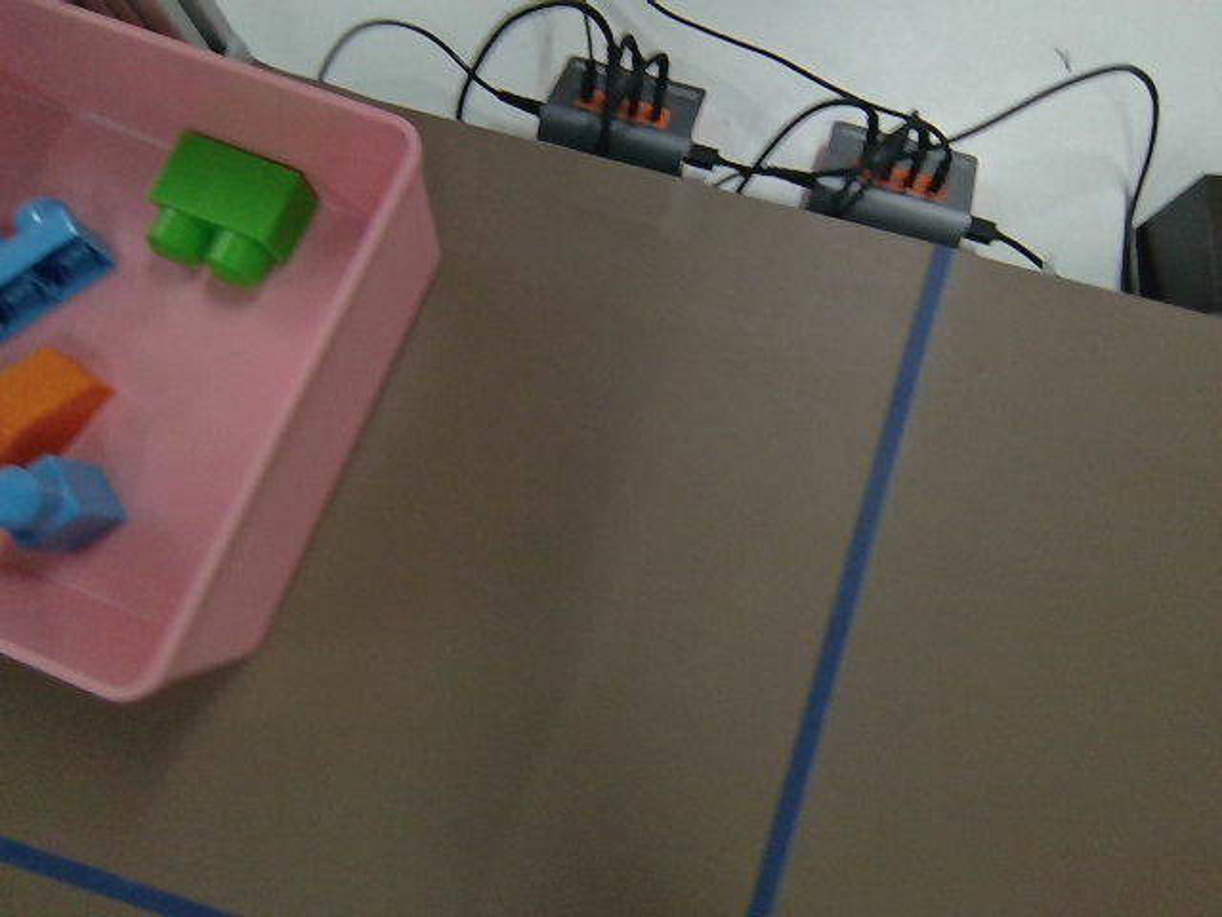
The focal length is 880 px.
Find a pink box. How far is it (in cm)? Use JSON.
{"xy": [222, 438], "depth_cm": 42.3}
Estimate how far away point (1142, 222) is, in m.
0.553
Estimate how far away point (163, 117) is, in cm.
42.3
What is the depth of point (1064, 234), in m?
0.555
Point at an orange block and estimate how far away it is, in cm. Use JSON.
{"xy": [48, 396], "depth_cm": 39.3}
